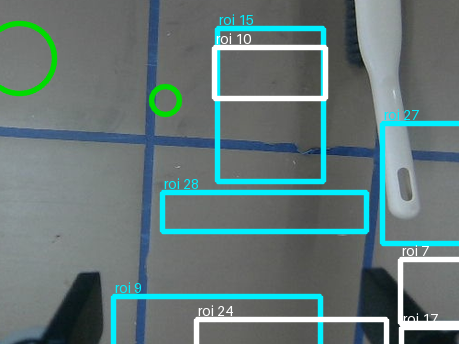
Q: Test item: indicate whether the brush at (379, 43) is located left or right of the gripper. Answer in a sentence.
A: It's right for the brush at (379, 43).
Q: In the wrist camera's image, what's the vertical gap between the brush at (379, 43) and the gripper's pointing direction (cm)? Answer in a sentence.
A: You need 11.1 cm up.
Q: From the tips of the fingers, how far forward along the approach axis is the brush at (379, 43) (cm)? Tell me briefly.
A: Still 22.5 cm.
